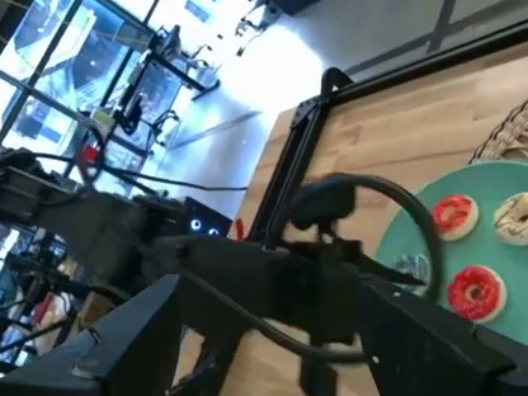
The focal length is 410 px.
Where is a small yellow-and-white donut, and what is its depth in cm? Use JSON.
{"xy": [526, 216], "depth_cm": 35.3}
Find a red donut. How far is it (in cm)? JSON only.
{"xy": [477, 293], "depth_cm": 35.6}
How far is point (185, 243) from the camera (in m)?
0.252
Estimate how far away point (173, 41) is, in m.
4.558
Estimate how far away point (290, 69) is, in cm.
308.9
